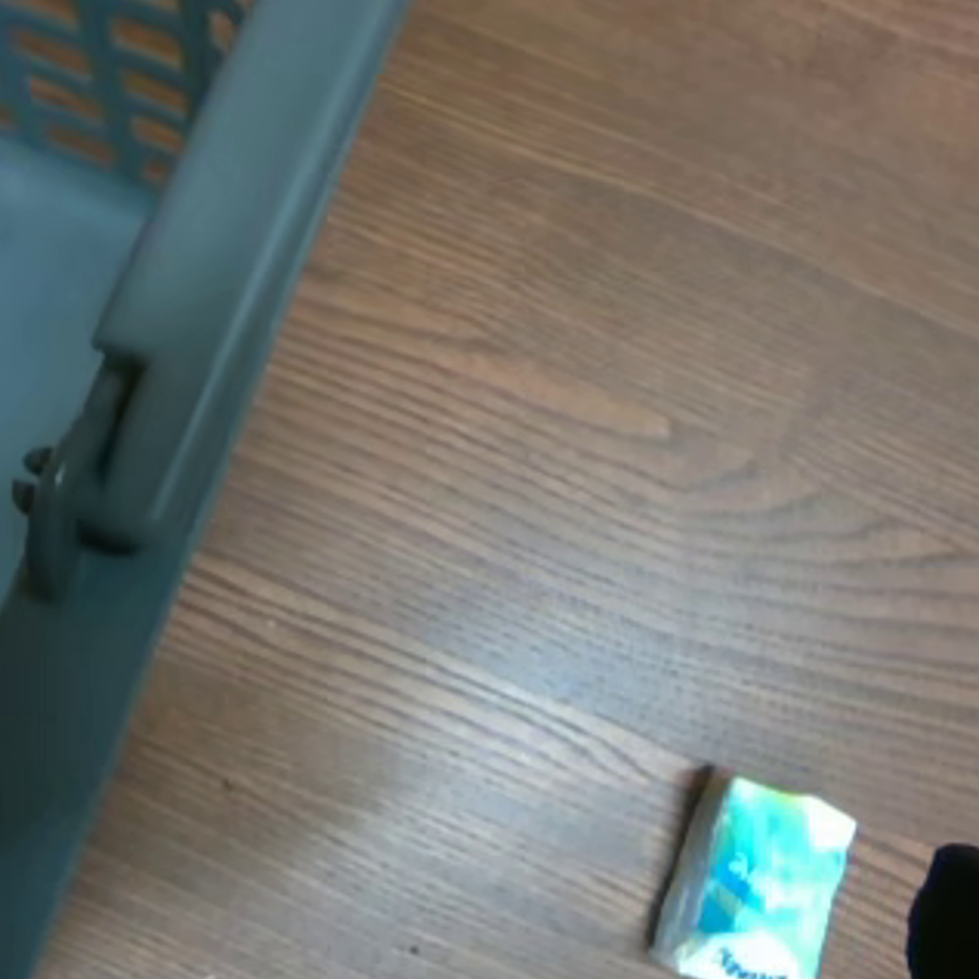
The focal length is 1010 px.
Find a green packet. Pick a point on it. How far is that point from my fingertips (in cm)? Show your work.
Where the fingertips would meet: at (419, 890), depth: about 9.5 cm
Green packet: at (758, 872), depth: about 35.2 cm
Ahead = object depth - fingertip depth = 35.2 - 9.5 = 25.7 cm
Right of the fingertips: about 11.6 cm
Down from the fingertips: about 8.5 cm
Total distance = sqrt(ahead^2 + right^2 + down^2) = sqrt(25.7^2 + 11.6^2 + 8.5^2) = 29.4 cm
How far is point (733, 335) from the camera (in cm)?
41.4
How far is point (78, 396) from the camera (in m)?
0.38
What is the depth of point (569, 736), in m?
0.38
